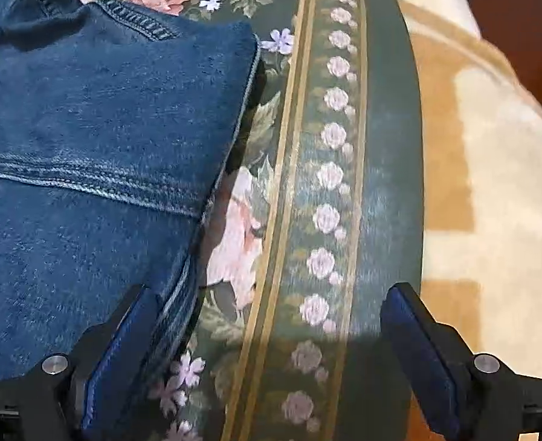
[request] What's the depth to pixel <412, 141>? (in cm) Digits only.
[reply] 15.2
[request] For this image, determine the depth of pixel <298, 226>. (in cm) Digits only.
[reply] 14.6
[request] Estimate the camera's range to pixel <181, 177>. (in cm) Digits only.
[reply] 13.2
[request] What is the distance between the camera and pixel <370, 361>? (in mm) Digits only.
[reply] 122
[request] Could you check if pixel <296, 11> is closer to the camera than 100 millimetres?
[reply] no
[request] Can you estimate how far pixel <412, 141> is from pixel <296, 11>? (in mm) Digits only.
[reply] 98
